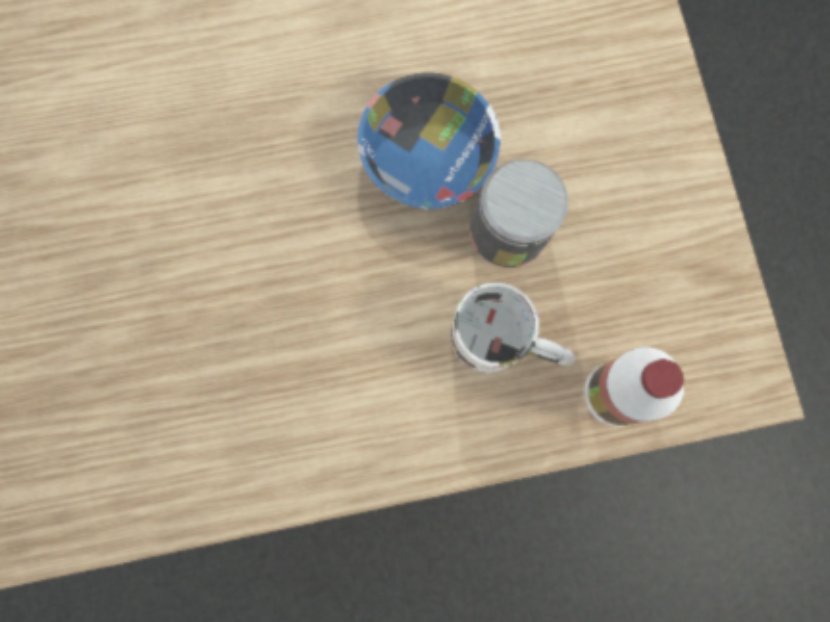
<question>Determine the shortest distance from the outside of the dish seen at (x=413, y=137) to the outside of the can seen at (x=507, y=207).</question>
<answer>0.6 centimetres</answer>
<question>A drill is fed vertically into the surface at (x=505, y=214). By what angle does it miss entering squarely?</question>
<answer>1°</answer>
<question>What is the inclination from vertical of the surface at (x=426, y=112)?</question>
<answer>89°</answer>
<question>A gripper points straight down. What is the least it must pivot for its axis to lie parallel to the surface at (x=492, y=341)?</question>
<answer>90°</answer>
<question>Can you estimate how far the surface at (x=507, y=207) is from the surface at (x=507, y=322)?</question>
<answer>13.5 centimetres</answer>
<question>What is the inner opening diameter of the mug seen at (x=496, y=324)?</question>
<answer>6.7 centimetres</answer>
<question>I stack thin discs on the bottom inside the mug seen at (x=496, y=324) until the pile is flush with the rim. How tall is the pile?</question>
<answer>6.6 centimetres</answer>
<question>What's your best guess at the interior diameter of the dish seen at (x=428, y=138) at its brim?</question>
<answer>12.4 centimetres</answer>
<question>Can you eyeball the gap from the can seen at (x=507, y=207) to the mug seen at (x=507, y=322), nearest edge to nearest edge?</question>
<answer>3.0 centimetres</answer>
